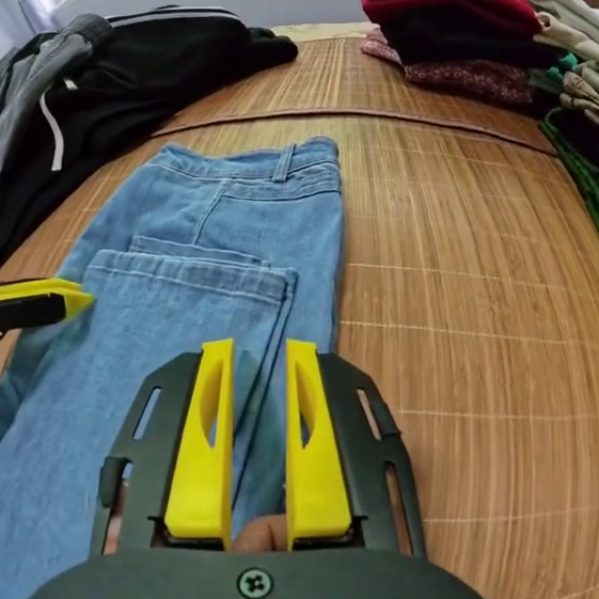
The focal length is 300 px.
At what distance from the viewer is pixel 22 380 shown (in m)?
0.177

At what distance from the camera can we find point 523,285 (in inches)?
8.07

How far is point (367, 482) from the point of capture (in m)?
0.064

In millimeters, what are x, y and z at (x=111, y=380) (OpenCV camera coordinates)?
(-126, 50, 169)

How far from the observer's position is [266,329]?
17.5 centimetres

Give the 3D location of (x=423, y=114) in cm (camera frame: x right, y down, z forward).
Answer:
(16.7, -25.0, 35.1)

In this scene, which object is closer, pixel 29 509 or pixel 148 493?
pixel 148 493

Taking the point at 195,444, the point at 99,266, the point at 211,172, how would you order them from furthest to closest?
1. the point at 211,172
2. the point at 99,266
3. the point at 195,444

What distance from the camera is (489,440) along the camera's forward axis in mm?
147

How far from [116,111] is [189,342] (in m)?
0.420

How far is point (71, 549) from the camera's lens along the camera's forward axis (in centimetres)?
10.6

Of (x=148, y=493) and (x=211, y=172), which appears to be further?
(x=211, y=172)

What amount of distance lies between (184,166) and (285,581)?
0.326 metres

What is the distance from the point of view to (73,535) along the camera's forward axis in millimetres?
111

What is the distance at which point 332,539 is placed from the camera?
0.053 meters

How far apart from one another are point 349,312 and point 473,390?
0.313 feet

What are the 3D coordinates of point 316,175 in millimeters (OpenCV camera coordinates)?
(15, -97, 228)

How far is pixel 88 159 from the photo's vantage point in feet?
1.217

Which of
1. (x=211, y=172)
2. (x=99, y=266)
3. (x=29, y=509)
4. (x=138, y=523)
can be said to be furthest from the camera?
(x=211, y=172)

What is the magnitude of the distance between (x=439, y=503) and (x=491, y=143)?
39.8 cm

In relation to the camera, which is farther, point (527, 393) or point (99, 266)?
point (99, 266)

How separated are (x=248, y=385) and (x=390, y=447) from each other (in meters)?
0.100

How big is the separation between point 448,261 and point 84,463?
298 millimetres
